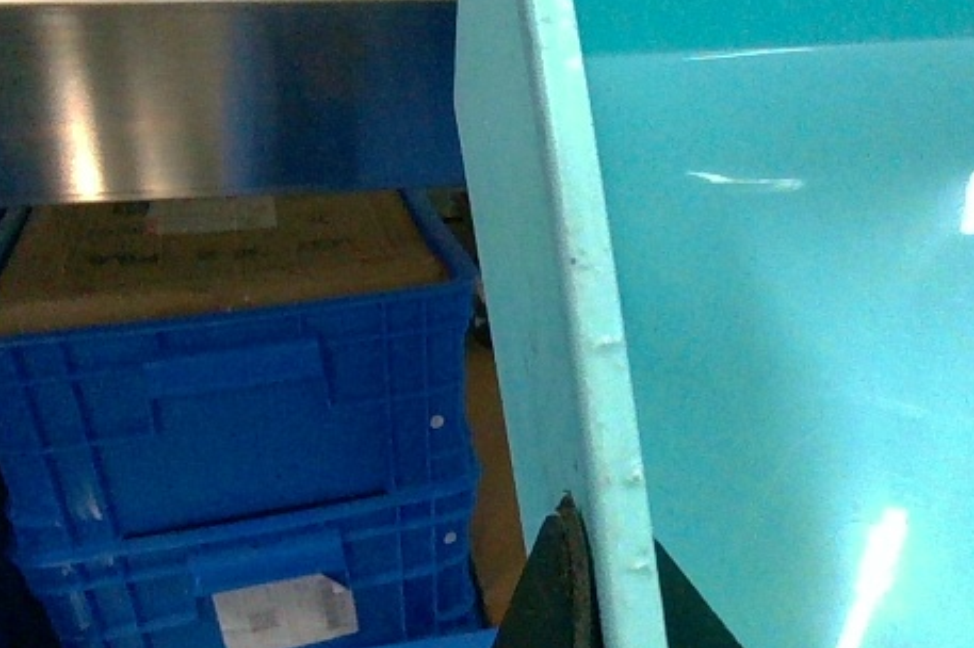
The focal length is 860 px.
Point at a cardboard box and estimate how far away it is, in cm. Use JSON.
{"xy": [192, 256], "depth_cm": 63.4}
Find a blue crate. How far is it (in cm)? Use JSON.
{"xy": [199, 420], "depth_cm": 57.1}
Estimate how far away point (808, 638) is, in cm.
16.3
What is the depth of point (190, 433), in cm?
57.3
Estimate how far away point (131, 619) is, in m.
0.614
